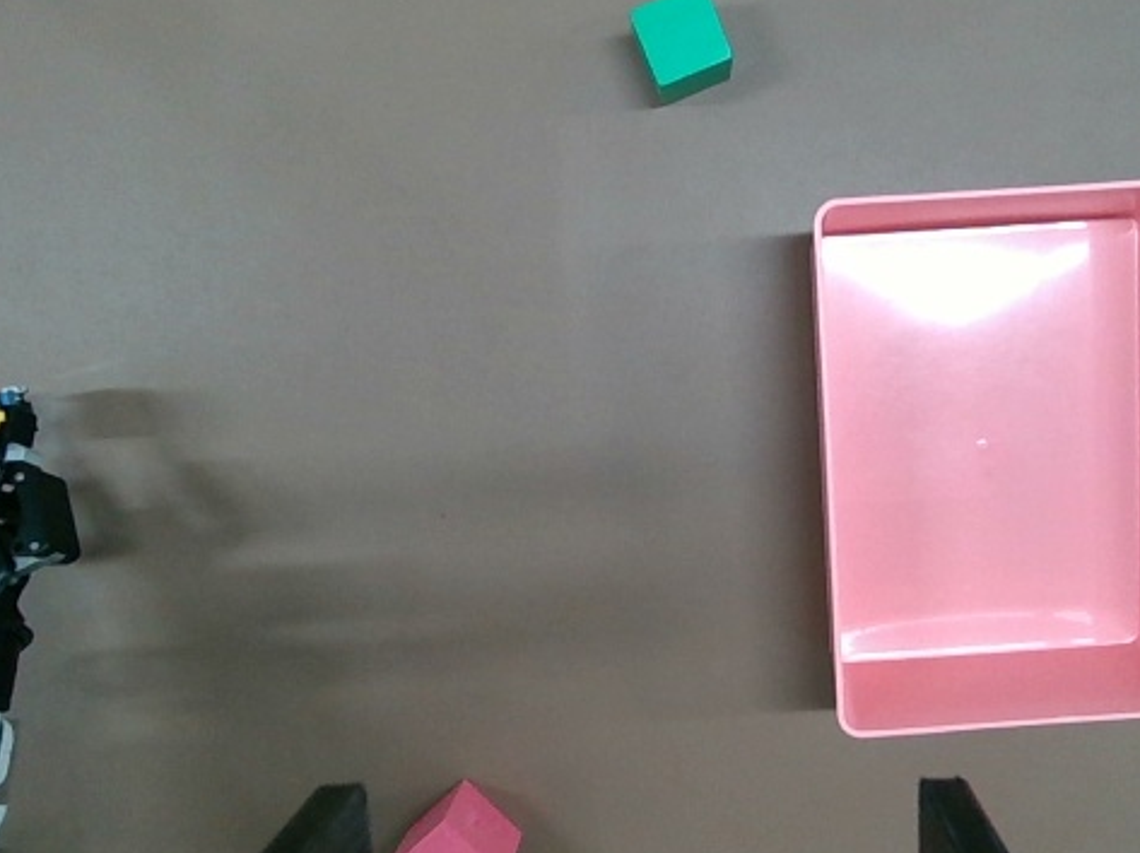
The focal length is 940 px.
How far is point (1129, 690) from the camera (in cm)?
60.1
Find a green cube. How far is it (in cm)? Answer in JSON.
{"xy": [683, 39], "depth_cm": 56.1}
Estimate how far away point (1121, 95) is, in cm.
61.0
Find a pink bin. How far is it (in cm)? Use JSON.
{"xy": [1025, 343], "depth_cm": 63.4}
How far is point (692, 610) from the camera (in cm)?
66.1
